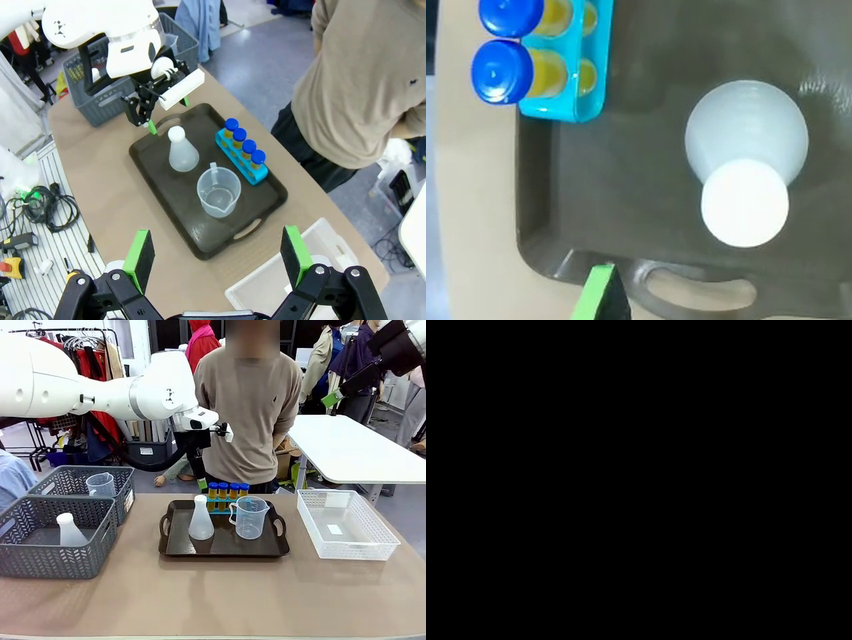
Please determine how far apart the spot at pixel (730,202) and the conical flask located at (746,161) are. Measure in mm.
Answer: 20 mm.
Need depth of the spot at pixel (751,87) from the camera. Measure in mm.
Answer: 307 mm.
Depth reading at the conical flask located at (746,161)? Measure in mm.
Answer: 208 mm.
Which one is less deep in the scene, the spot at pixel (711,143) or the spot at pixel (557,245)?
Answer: The spot at pixel (711,143).
